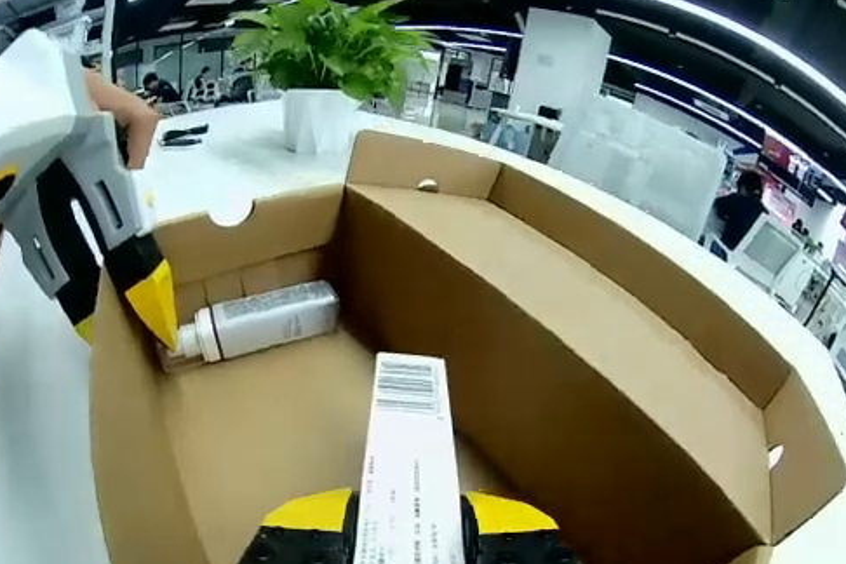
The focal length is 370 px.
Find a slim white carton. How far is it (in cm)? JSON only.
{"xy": [408, 516], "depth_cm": 8.9}
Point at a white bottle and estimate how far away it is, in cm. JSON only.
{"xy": [260, 321], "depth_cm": 21.2}
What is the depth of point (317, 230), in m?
0.230
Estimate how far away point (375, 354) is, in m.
0.237
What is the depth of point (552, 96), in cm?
371.7
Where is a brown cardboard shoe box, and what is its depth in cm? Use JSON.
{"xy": [577, 342], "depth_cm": 13.5}
